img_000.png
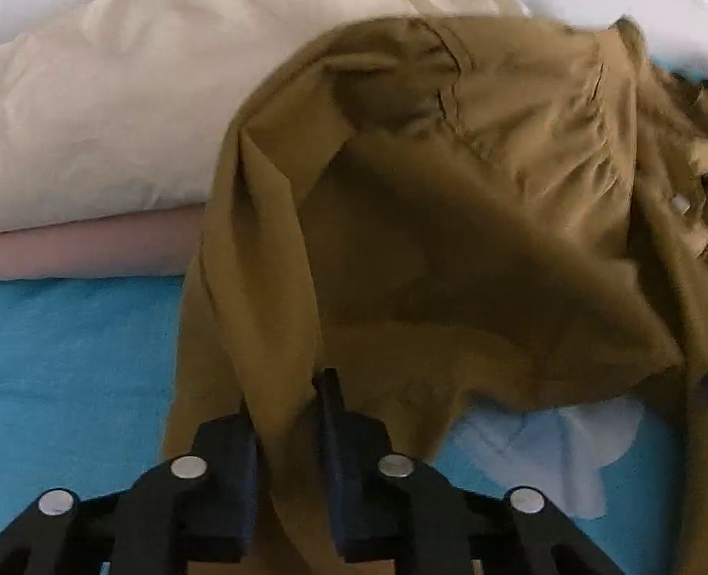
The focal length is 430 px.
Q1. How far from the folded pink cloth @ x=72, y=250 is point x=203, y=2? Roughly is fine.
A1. Close to 13 cm.

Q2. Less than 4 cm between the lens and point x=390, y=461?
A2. No

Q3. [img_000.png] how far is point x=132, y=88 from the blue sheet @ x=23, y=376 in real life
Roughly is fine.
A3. ~13 cm

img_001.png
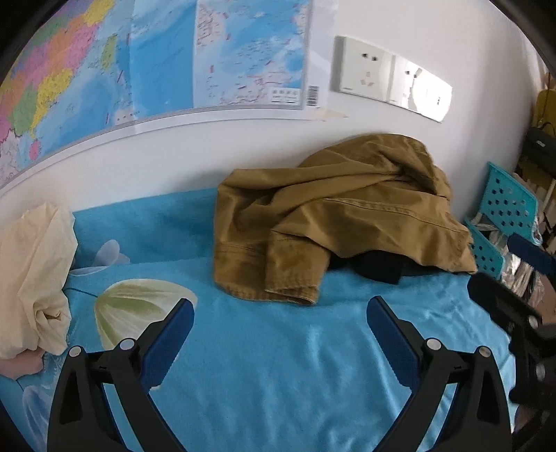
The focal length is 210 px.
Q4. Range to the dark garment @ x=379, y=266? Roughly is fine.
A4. I'd say 23 cm.

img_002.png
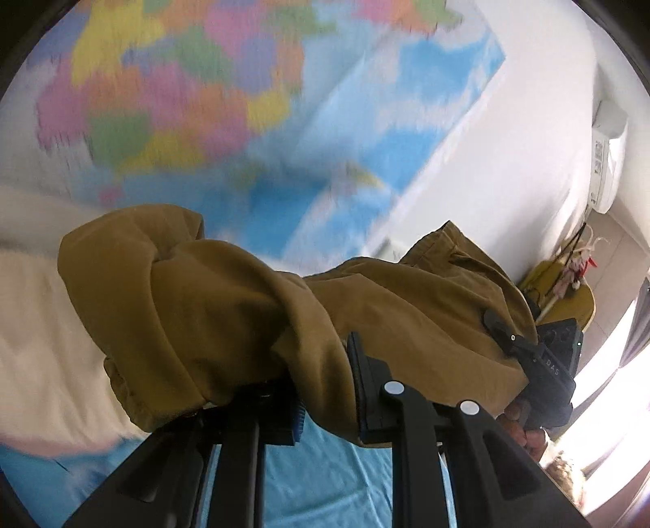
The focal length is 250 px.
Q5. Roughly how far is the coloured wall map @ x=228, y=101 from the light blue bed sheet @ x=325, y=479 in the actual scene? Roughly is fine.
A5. ~53 cm

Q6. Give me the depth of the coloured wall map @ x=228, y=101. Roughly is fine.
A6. The depth is 23 cm.

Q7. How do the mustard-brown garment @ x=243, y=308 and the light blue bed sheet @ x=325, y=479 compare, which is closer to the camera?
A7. That would be the mustard-brown garment.

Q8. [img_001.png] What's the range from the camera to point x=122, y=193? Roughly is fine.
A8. About 24 cm from the camera.

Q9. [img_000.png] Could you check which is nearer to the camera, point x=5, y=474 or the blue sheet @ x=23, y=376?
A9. Point x=5, y=474 is nearer the lens.

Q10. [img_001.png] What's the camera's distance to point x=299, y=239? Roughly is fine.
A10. I'd say 22 cm.

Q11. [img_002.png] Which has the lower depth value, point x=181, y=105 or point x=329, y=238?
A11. I'd say point x=181, y=105.

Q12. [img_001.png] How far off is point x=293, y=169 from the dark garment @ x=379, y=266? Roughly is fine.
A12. It's about 15 cm.

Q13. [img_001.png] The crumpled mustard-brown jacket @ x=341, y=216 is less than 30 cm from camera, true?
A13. Yes

